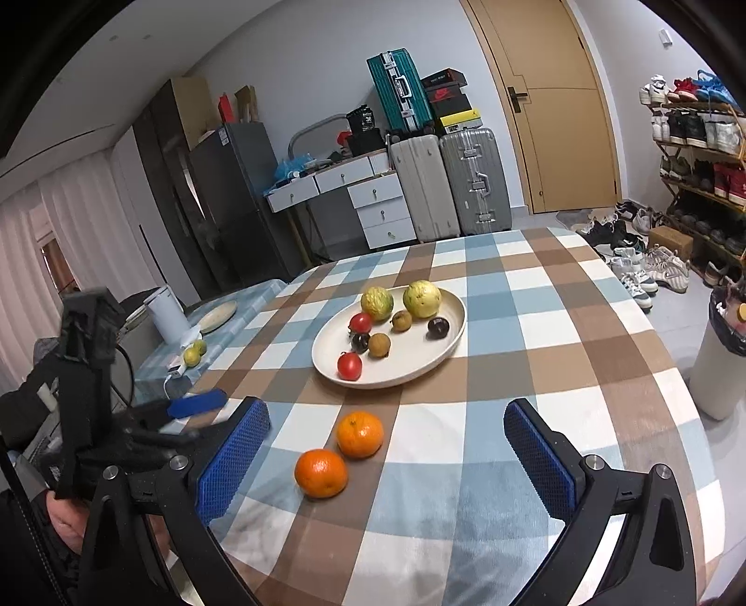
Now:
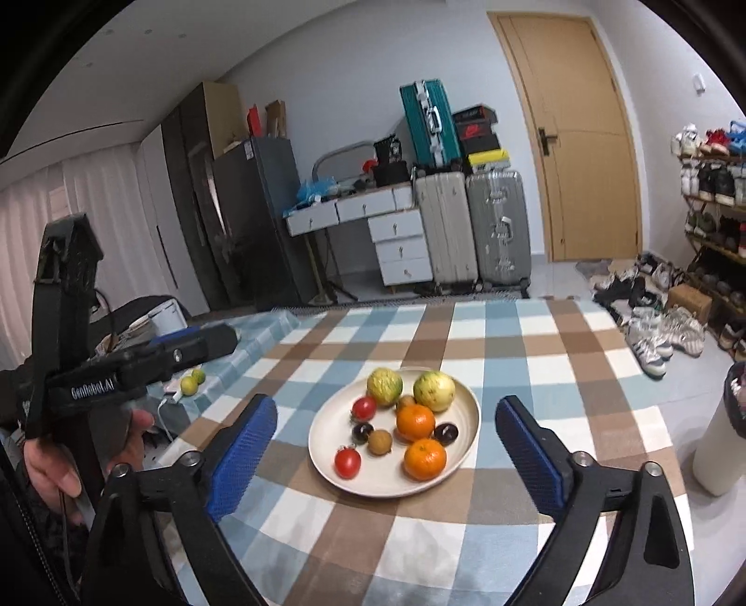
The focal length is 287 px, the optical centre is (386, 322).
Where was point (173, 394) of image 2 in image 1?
[177, 368]
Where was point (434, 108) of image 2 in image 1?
[402, 76]
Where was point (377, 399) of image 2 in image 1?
[372, 313]
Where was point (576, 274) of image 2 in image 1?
[557, 223]
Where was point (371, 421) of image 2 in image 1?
[368, 332]
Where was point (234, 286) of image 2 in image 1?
[222, 272]
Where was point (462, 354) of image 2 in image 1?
[445, 276]
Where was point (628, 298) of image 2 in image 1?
[610, 241]
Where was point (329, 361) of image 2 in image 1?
[324, 301]
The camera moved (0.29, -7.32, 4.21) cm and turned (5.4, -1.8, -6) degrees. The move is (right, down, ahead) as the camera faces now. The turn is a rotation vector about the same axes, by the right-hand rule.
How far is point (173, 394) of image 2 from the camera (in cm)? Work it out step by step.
In image 1: (177, 368)
Lens distortion: too large to triangulate
Depth by eye ~ 65.2 cm
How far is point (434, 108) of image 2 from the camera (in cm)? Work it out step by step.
In image 1: (402, 76)
Lens distortion: too large to triangulate
Depth by eye ~ 136.8 cm
